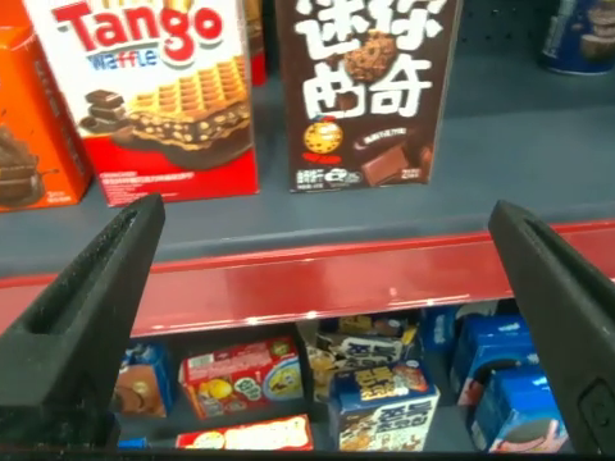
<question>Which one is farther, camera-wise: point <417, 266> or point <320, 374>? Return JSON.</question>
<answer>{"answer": "point <320, 374>"}</answer>
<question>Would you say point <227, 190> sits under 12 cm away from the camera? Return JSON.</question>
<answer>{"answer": false}</answer>
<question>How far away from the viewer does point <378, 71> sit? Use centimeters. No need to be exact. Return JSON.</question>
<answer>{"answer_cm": 22}</answer>
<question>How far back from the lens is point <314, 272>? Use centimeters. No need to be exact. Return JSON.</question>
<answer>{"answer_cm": 24}</answer>
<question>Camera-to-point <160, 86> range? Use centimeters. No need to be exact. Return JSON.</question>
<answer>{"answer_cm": 22}</answer>
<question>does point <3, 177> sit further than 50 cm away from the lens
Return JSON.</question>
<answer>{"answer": false}</answer>
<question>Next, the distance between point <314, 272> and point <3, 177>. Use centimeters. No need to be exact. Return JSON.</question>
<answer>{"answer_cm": 20}</answer>
